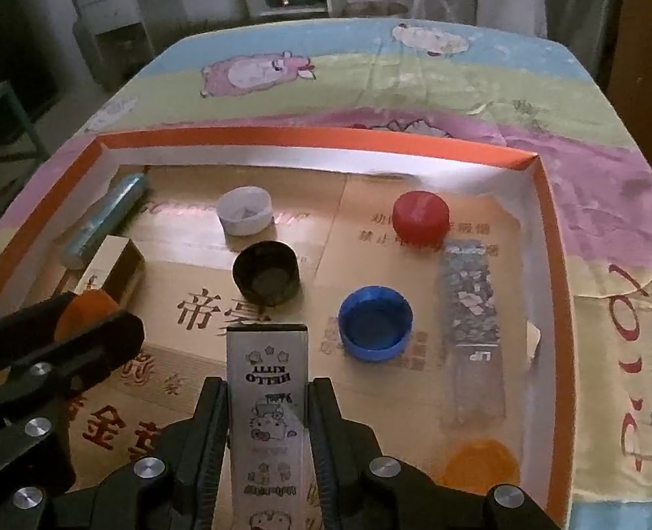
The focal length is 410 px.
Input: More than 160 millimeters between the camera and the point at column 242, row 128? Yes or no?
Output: Yes.
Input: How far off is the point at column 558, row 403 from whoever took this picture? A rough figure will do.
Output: About 128 millimeters.
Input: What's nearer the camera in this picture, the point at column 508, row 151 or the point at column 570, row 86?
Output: The point at column 508, row 151.
